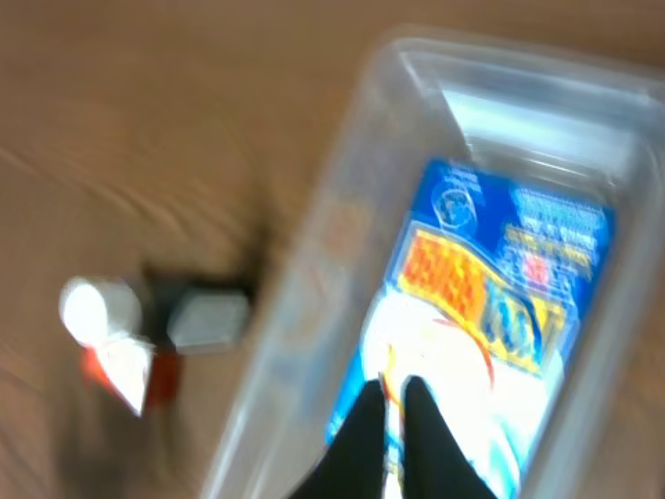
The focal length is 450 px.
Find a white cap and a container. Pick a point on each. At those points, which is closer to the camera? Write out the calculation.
White cap: at (100, 307), depth ≈ 22.4 cm
Container: at (583, 124), depth ≈ 19.0 cm
Compare the depths: 19.0 < 22.4
Closer to the camera: container
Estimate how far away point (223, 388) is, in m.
0.326
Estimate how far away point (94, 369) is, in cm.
33.1
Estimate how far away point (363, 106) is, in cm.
30.9
